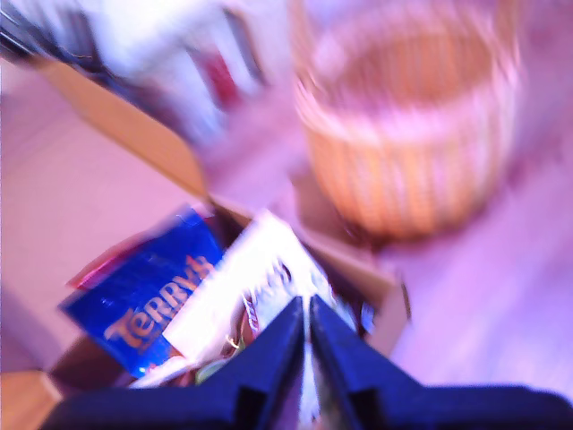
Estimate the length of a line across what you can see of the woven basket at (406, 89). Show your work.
Real size ≈ 17.0 cm
Opposite edges: (302, 118), (513, 118)
Size in the image = 513 - 302 = 211 px
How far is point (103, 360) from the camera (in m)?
0.336
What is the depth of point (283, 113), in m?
0.553
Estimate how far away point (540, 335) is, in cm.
27.2
